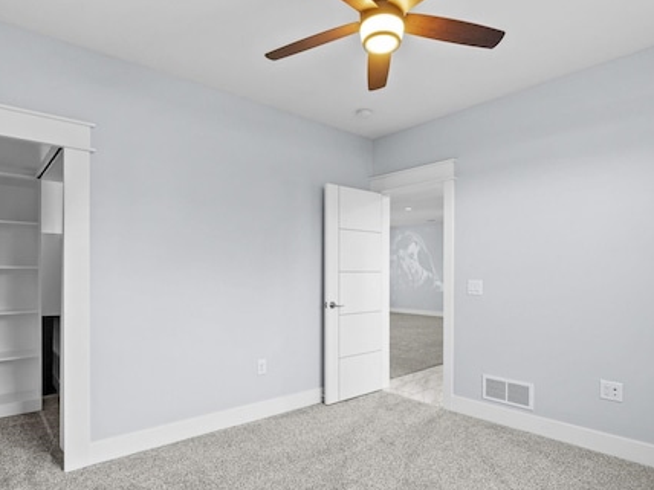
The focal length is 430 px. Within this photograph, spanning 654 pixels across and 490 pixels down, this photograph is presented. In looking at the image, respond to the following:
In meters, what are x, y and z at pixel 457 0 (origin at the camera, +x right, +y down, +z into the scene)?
(0.67, -1.24, 2.24)

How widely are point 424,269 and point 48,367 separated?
8.68 metres

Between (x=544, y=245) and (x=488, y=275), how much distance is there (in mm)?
490

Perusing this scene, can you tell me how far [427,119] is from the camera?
3.93 metres

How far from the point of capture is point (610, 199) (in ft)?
9.35

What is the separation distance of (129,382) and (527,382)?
2.85 meters

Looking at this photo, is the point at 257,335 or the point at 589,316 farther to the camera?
the point at 257,335

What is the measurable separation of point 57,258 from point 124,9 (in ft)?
7.72

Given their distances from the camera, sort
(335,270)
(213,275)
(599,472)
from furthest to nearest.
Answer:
(335,270) > (213,275) > (599,472)

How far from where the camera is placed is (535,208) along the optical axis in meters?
3.22

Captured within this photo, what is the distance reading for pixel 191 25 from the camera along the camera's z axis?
2.48 meters

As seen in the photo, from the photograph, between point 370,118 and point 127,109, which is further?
point 370,118

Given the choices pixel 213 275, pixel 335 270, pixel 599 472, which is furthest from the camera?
pixel 335 270

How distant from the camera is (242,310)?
11.0 ft

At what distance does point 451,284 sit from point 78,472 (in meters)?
2.98

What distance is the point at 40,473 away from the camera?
2.41 meters

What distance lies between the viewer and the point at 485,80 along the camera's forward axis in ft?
10.3

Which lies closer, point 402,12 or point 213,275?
point 402,12

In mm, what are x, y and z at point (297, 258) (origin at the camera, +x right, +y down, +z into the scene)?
(-261, 126, 3743)

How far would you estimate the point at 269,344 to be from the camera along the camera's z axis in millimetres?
3516

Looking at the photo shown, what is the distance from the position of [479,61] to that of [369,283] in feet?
7.00

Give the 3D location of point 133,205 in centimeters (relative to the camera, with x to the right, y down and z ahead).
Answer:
(-128, -26, 283)

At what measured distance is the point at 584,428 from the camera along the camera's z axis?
2.87 metres
